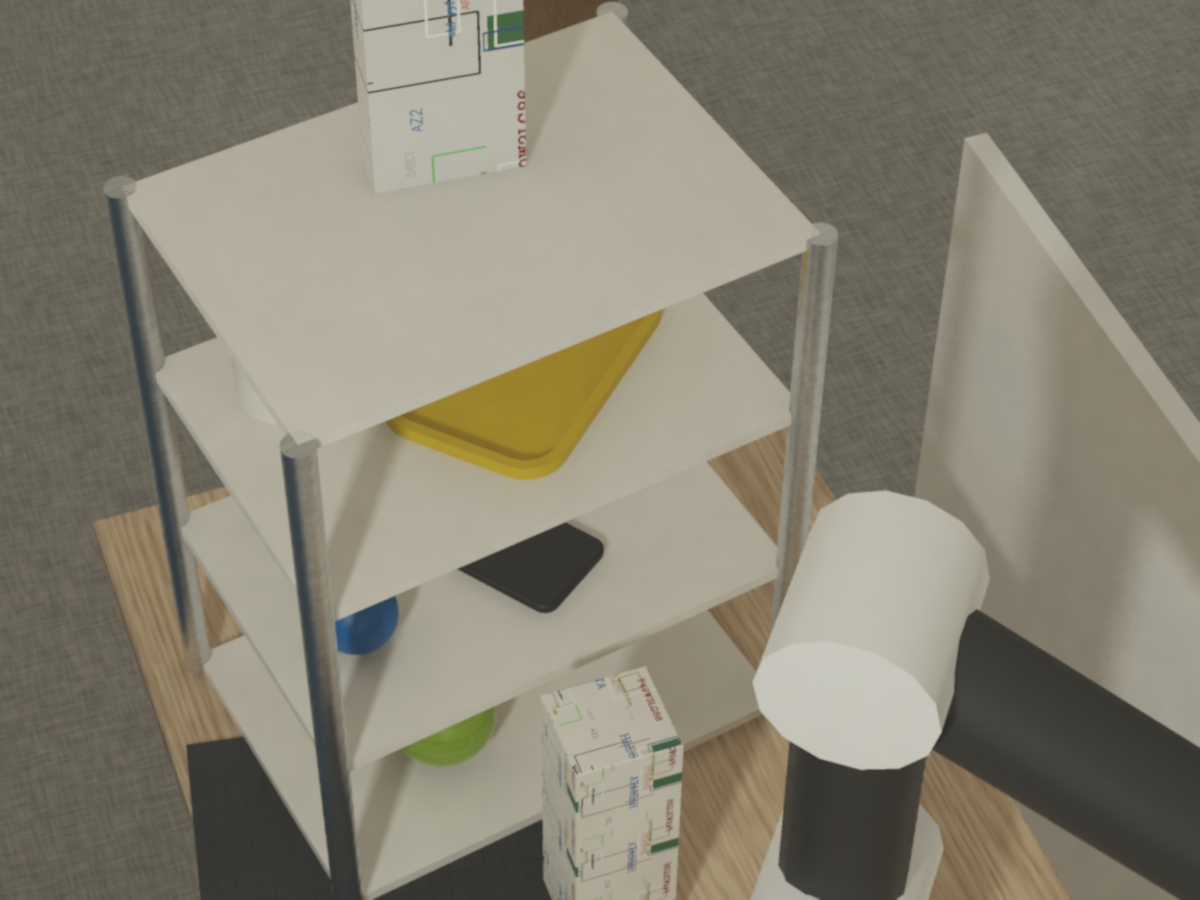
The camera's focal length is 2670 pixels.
Please tell me the depth of the box @ (610, 791) as seen from the camera. A rough figure will do.

Roughly 1.7 meters.

Can you tell how far the spot at (337, 823) is from the camera? A rough figure will do.

Roughly 1.8 meters.

What is the depth value of the spot at (299, 521)? A rough figure will do.

Roughly 1.5 meters.

How far does the spot at (481, 735) lie from the point of view of this shot? A rough figure will do.

Roughly 1.9 meters.

How far is it from the spot at (328, 397) over to the box @ (610, 791)? A rough figure will do.

Roughly 0.3 meters.

From this vantage point, how far off is the spot at (658, 663)? A rough figure will do.

Roughly 2.0 meters.

Work out how far the spot at (328, 397) is from the camera's viewpoint. A rough figure will do.

Roughly 1.5 meters.

